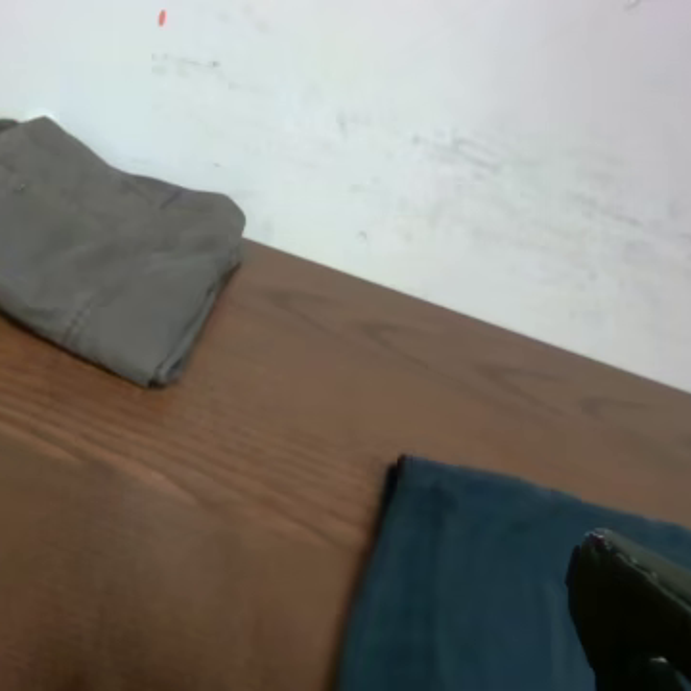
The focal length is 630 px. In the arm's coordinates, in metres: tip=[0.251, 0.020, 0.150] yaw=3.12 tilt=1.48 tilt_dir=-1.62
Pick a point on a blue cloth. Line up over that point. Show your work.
Blue cloth: pixel (526, 595)
Where the gripper would land: below the image
Error right in the image ≈ 0.190 m
Error up in the image ≈ 0.145 m
Image right, in the arm's axes = (cos(yaw), sin(yaw)) = (cos(3.12), sin(3.12)) = (-1.000, 0.022)
Image up, in the arm's axes = (-sin(yaw), cos(yaw)) = (-0.022, -1.000)
Move = error right × image right + error up × image up = 0.190 × (-1.000, 0.022) + 0.145 × (-0.022, -1.000) = (-0.193, -0.141) m
New position = tip + move = (0.251, 0.020) + (-0.193, -0.141) = (0.058, -0.121) m
Length of the move = √((-0.193)² + (-0.141)²) = 0.239 m
Already lined up (within 0.02 m)? 0.239 ≥ 0.02, so no
